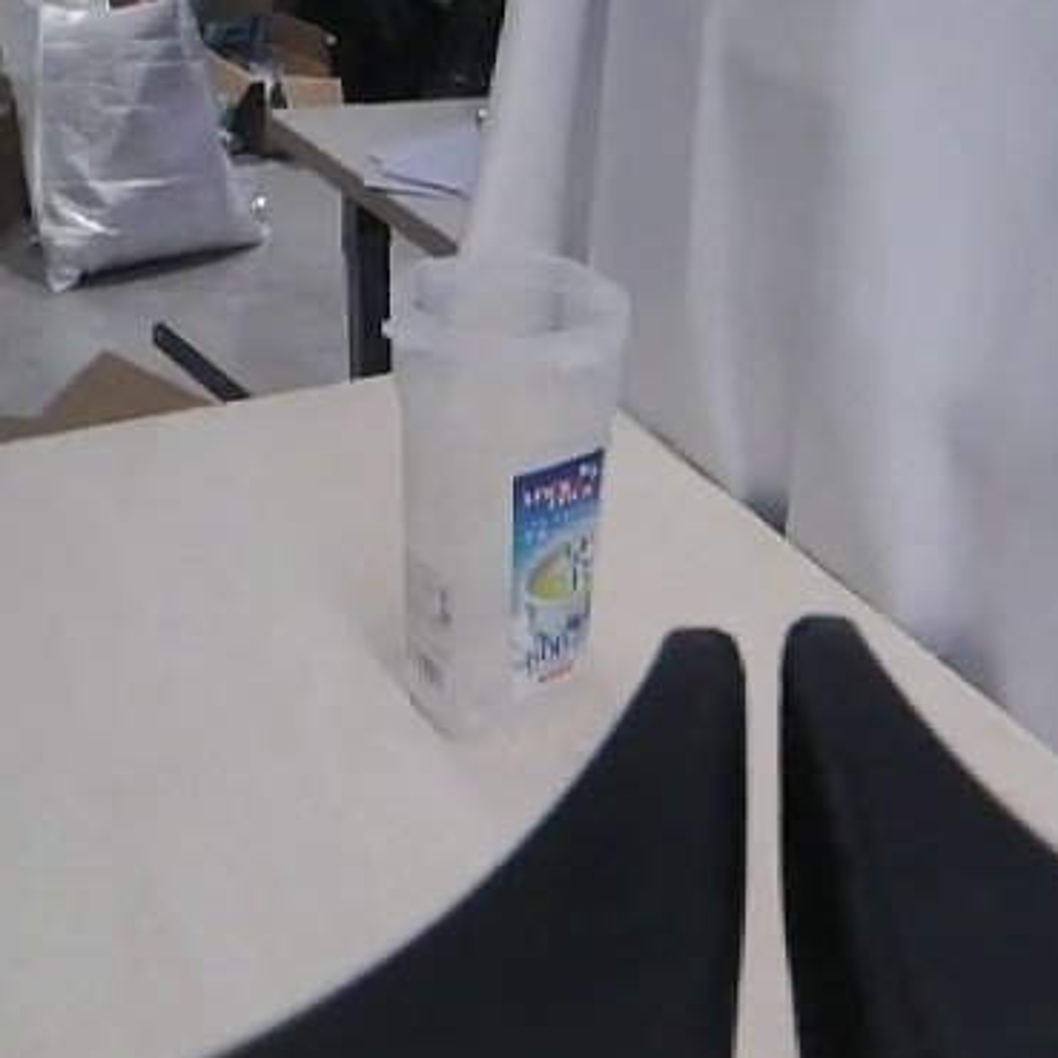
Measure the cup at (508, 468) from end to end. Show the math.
True size ≈ 17.8 cm
Opposite edges: (508, 253), (508, 721)
Size in the image = 721 − 253 = 468 px
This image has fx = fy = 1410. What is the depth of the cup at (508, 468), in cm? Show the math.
Depth = focal length × true size ÷ size in the image = 1410 × 17.8 ÷ 468 = 53.6 cm
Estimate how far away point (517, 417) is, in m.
0.48
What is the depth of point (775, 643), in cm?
62.4
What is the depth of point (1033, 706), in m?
0.60
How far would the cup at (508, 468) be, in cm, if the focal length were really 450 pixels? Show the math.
Depth = focal length × true size ÷ size in the image = 450 × 17.8 ÷ 468 = 17.1 cm
